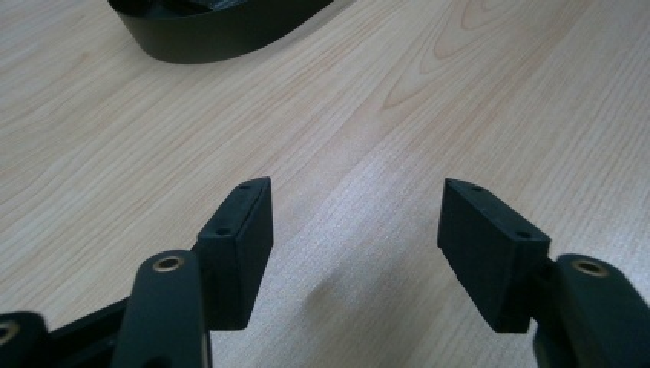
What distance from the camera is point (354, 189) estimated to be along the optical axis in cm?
14.4

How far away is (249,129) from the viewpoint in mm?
175

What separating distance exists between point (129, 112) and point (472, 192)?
0.197 metres

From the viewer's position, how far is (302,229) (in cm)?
13.7

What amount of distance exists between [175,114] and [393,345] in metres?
0.165

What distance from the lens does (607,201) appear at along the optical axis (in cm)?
12.4

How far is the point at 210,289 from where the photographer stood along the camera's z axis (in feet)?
0.237

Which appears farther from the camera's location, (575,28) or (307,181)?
(575,28)

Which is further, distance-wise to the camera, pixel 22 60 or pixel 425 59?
pixel 22 60

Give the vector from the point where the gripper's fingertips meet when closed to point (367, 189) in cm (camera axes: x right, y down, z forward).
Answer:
(0.8, -0.5, 3.0)

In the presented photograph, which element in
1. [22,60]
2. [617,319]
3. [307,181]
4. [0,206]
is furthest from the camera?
[22,60]

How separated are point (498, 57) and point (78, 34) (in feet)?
1.015

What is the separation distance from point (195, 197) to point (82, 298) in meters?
0.060

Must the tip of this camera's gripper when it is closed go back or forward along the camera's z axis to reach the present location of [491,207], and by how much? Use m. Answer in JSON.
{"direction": "back", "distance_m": 0.035}

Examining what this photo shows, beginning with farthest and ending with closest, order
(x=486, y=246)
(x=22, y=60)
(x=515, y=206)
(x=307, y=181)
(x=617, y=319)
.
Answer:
(x=22, y=60)
(x=307, y=181)
(x=515, y=206)
(x=486, y=246)
(x=617, y=319)

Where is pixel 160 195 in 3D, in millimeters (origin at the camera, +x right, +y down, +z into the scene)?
(-79, 5, 160)

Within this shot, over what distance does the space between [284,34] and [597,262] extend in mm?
206

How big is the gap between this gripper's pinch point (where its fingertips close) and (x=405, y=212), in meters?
0.031

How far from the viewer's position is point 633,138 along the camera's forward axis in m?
0.136

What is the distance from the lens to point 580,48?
0.554ft

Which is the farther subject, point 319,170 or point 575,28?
point 575,28

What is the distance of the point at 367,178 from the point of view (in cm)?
14.6

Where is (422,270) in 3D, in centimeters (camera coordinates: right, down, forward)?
(3.5, 3.1, 12.0)

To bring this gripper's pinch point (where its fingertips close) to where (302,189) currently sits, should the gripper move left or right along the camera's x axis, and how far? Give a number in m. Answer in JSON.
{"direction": "left", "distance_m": 0.020}

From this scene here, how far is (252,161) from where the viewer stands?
16.2 cm

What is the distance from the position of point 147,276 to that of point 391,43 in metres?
0.181

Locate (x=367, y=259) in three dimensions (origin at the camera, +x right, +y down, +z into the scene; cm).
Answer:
(1.6, 2.9, 12.6)
